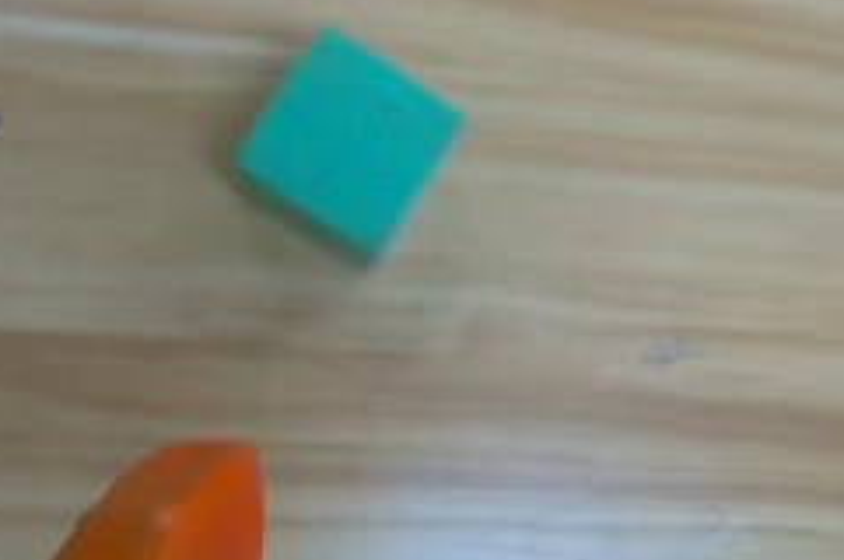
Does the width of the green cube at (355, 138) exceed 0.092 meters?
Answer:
no
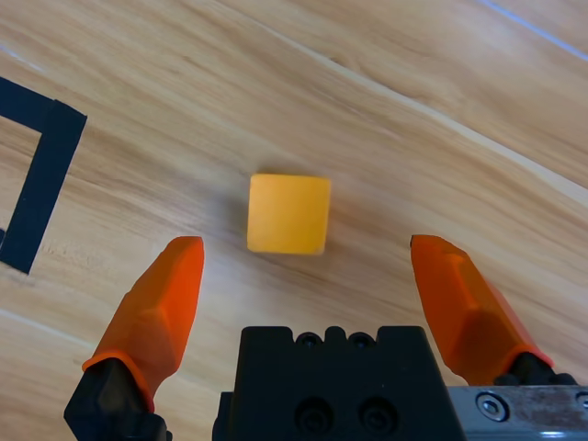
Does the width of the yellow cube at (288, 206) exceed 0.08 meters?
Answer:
no
